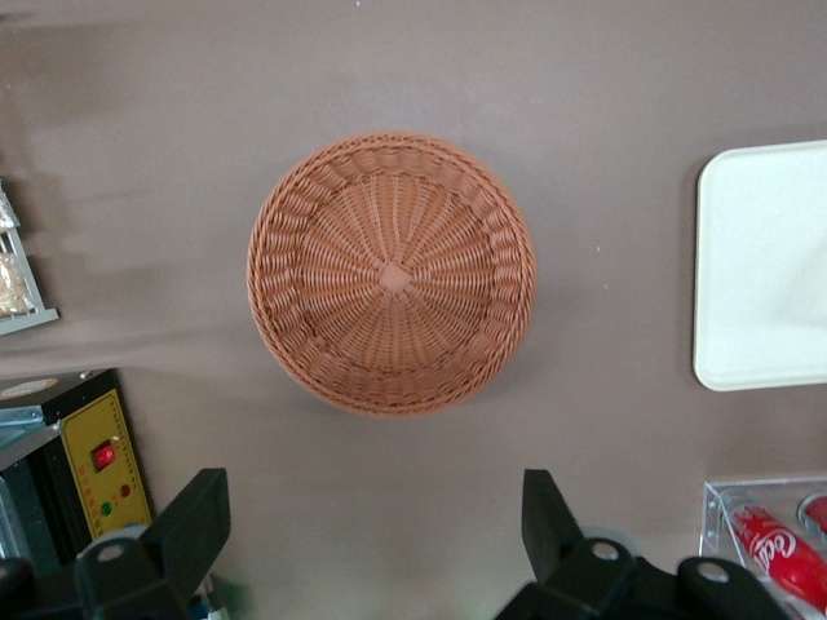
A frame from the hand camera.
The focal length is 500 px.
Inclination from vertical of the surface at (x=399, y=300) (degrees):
87
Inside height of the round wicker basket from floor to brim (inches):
2
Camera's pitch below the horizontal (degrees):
78
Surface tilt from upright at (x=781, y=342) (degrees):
90
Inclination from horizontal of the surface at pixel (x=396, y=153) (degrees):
59
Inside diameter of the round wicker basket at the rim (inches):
11
